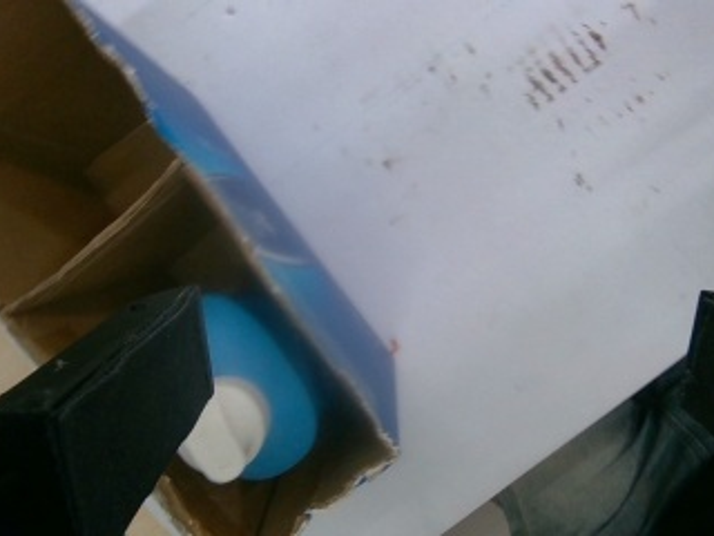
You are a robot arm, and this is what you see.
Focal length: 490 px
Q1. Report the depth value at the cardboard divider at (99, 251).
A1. ~20.8 centimetres.

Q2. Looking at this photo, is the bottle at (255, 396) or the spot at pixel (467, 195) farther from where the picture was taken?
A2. The spot at pixel (467, 195).

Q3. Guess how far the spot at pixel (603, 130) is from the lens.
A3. ~34.8 centimetres.

